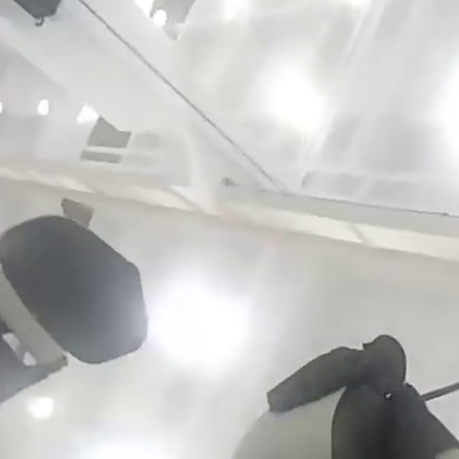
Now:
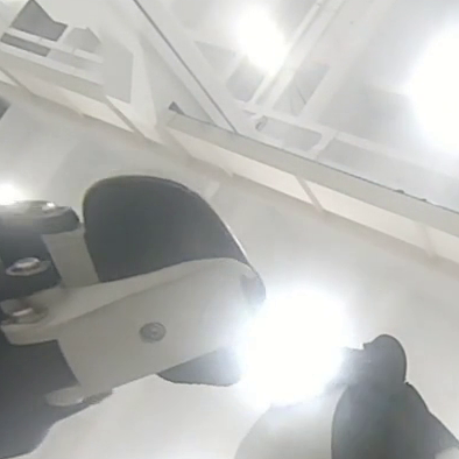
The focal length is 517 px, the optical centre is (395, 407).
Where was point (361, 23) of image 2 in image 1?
[386, 65]
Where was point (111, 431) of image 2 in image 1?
out of view
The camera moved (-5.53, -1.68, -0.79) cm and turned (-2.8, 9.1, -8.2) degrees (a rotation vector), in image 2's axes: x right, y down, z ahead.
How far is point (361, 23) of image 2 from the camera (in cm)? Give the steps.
In image 1: (386, 65)
Lens distortion: small
Corrected for the turn = (386, 65) rotated by (2.8, -9.1, 8.2) degrees = (355, 21)
Shift in x = 355 − 361 = -6 px, too small to triangulate
Depth ≈ 444.4 cm
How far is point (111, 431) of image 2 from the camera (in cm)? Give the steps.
In image 1: out of view, so can't triangulate
Depth ≈ 428.3 cm
